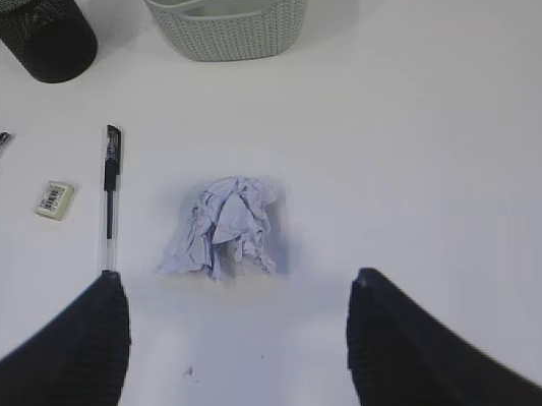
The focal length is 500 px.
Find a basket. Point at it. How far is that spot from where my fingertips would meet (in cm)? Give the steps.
Where the fingertips would meet: at (234, 285), depth ≈ 12.1 cm
Basket: at (226, 6), depth ≈ 41.1 cm
Forward = object depth - fingertip depth = 41.1 - 12.1 = 29.0 cm
Right of the fingertips ≈ -0.9 cm
Down from the fingertips ≈ -16.8 cm
Straight-line distance = √(forward² + right² + down²) = √(29.0² + (-0.9)² + (-16.8)²) = 33.5 cm
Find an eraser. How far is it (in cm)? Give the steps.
Position in the image: (55, 200)
Edge pixels: (47, 218), (65, 182)
Size in pixels = √((65 - 47)² + (218 - 182)²) = 40 px
True size ≈ 3.5 cm
Distance from the camera = focal length × true size / size in pixels = 500 × 3.5 / 40 = 43.8 cm
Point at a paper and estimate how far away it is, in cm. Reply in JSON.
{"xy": [224, 225], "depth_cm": 38.6}
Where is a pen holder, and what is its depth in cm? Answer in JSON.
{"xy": [33, 17], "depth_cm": 43.9}
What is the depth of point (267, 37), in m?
0.454
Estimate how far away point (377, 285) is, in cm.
10.6
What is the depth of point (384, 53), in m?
0.472
